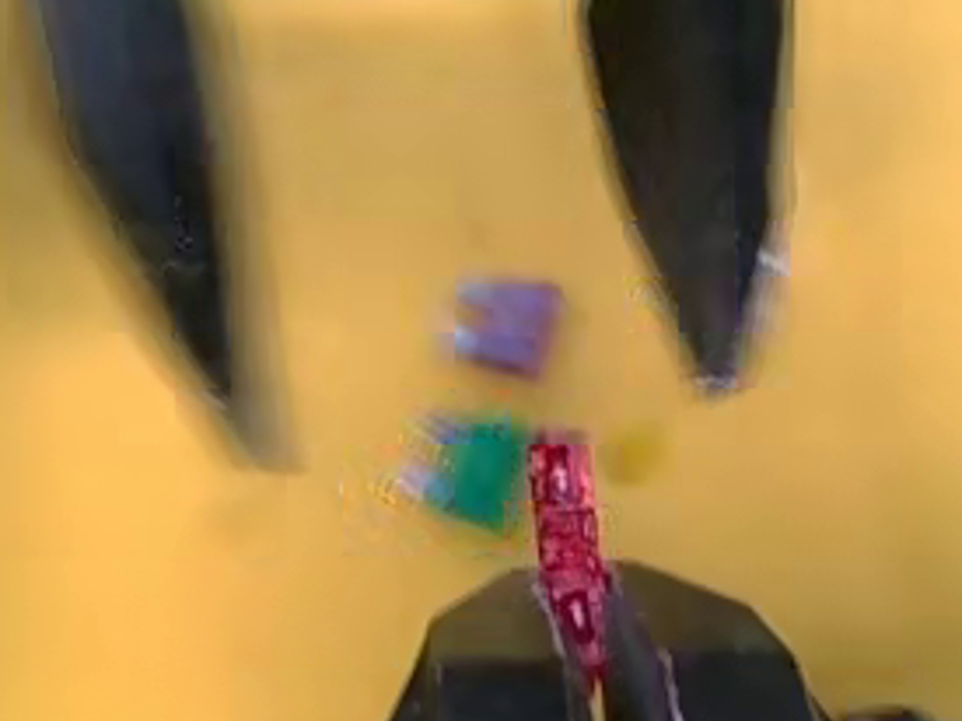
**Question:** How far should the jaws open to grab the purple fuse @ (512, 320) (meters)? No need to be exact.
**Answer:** My estimate is 0.02 meters.

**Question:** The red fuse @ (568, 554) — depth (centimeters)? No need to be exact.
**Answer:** Somewhere near 9 centimeters.

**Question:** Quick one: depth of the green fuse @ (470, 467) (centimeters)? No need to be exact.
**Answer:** I'd estimate 23 centimeters.

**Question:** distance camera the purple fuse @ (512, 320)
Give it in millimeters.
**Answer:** Its depth is about 240 millimeters.

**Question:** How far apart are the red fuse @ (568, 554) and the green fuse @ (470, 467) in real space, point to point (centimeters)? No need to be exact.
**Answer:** The distance is about 13 centimeters.

